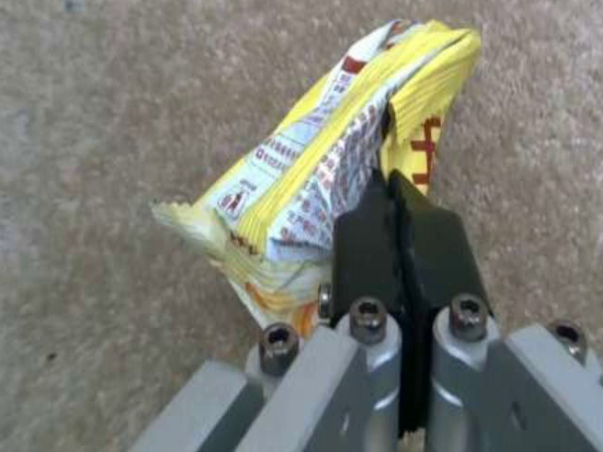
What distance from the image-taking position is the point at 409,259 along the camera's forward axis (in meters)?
0.106

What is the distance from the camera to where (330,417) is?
0.069m

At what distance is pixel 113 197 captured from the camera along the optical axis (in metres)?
0.222

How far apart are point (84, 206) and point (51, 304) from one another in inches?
1.45

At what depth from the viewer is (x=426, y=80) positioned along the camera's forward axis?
0.147 meters

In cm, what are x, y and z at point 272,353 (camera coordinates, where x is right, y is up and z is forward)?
(-0.5, -1.8, 8.8)

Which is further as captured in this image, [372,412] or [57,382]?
[57,382]

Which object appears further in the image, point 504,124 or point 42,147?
point 42,147

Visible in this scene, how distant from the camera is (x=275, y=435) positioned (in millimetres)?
64

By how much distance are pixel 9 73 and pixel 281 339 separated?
0.256m

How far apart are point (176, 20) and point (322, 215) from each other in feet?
0.554

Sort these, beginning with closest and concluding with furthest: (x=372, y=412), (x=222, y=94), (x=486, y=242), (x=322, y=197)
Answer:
(x=372, y=412) < (x=322, y=197) < (x=486, y=242) < (x=222, y=94)

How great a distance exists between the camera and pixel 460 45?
0.155 meters

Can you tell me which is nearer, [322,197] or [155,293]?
[322,197]

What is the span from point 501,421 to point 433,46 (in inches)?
4.13

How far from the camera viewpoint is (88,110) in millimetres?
246

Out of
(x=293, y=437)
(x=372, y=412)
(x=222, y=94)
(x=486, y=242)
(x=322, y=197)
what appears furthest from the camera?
(x=222, y=94)

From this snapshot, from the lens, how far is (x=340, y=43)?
0.223m

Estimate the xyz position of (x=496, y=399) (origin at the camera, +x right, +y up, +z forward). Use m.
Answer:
(0.036, -0.024, 0.078)

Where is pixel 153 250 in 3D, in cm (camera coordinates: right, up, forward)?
(-6.4, -0.8, 20.6)

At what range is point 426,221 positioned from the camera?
4.45 inches

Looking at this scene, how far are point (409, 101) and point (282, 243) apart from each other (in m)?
0.055

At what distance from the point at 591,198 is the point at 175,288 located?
0.174 m
